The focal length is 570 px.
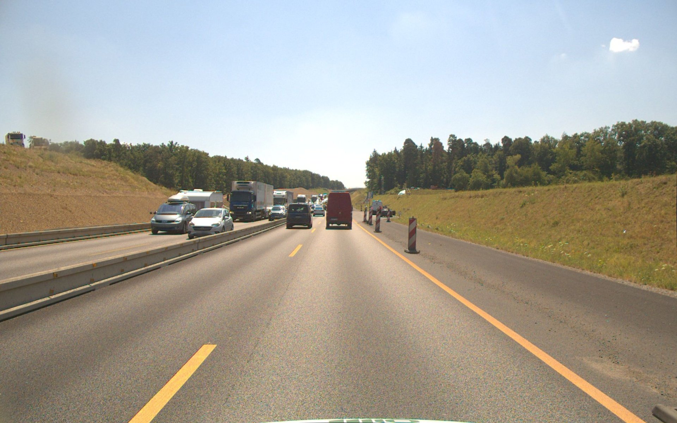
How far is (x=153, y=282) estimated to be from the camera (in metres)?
11.6

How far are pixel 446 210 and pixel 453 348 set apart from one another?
53342 millimetres

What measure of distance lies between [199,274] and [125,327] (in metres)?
6.04

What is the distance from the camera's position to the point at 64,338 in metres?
6.69

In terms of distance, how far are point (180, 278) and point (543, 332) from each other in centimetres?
809

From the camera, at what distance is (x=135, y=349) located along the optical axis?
20.6ft

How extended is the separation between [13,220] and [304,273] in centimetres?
5952

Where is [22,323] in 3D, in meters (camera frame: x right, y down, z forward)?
(-4.28, 1.46, 7.58)

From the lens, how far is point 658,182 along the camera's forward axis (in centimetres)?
2415

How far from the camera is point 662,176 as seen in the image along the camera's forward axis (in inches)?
962

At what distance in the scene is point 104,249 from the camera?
2092cm

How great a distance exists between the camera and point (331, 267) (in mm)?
15174

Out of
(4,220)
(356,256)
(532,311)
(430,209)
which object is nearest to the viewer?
(532,311)

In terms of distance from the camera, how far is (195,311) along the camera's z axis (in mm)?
8565

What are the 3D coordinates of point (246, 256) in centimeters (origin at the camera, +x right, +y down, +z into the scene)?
(-311, 148, 1823)

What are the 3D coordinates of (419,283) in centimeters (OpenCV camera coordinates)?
(159, 152, 1203)

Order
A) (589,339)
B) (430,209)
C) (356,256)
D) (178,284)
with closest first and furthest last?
(589,339) < (178,284) < (356,256) < (430,209)

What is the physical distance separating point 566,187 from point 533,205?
2402 mm

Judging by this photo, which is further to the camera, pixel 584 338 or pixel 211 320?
pixel 211 320

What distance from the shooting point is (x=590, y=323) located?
802 cm

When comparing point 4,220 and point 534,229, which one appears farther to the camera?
point 4,220

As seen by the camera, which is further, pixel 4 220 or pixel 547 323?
pixel 4 220

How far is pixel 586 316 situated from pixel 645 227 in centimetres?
1436
